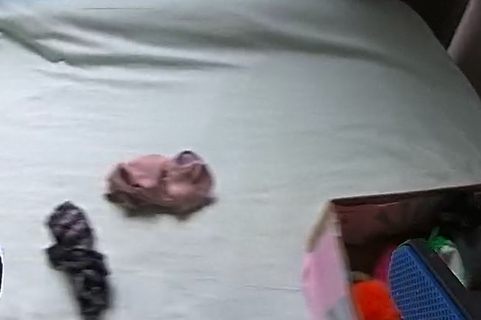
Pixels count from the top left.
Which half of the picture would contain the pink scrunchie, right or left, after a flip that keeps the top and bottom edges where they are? right
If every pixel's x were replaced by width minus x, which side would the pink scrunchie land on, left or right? right
